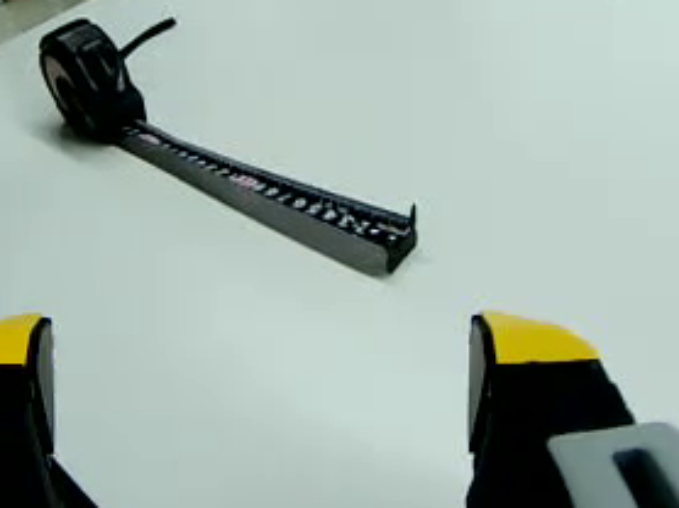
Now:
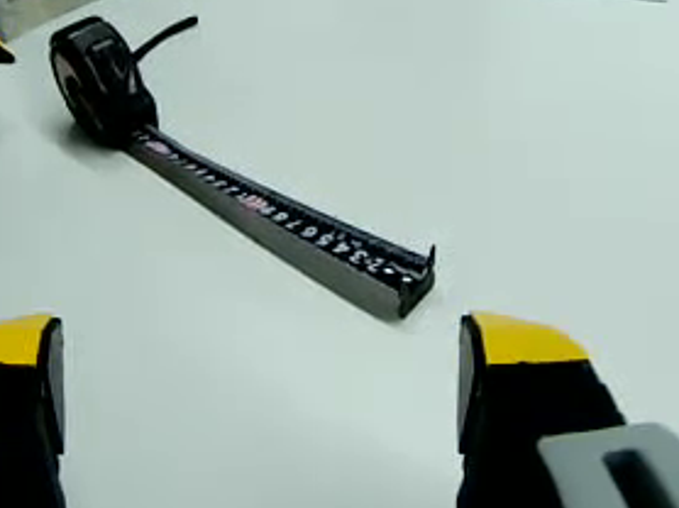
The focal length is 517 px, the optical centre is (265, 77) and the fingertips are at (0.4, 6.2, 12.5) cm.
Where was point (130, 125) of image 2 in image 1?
[120, 121]
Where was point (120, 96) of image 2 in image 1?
[110, 93]
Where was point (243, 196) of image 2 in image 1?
[234, 177]
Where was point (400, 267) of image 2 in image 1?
[385, 227]
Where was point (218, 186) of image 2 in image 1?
[209, 170]
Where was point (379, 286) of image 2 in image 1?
[367, 245]
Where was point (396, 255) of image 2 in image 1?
[381, 217]
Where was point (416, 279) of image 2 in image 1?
[400, 236]
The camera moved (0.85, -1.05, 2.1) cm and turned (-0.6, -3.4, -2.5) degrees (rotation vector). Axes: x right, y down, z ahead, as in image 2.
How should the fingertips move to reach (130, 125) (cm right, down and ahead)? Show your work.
Match in image 1: (120, 121)
Lens distortion: too large to triangulate
Estimated depth ~ 35.2 cm
Right of the camera ~ -9.4 cm
Down from the camera ~ 3.4 cm
From the fingertips = (right, down, depth) - fingertips = (-9.4, 3.4, 35.2) - (0.4, 6.2, 12.5) = (-9.8, -2.8, 22.7) cm
Between the fingers? no
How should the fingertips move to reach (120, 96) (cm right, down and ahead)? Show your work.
Match in image 1: (110, 93)
Lens distortion: too large to triangulate
Estimated depth ~ 34.6 cm
Right of the camera ~ -10.0 cm
Down from the camera ~ 1.3 cm
From the fingertips = (right, down, depth) - fingertips = (-10.0, 1.3, 34.6) - (0.4, 6.2, 12.5) = (-10.4, -4.9, 22.1) cm
Between the fingers? no
